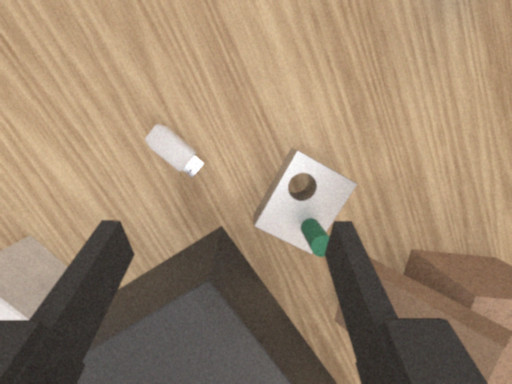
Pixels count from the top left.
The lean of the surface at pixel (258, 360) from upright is 90°.
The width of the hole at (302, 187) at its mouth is 2.1 cm.
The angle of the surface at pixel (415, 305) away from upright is 33°.
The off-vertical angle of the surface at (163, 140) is 90°.
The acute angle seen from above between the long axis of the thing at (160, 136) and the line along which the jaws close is 41°.
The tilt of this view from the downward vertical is 15°.
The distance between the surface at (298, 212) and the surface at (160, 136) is 11.1 cm.
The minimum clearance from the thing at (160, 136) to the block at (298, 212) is 5.3 cm.
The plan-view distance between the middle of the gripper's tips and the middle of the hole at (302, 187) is 4.8 cm.
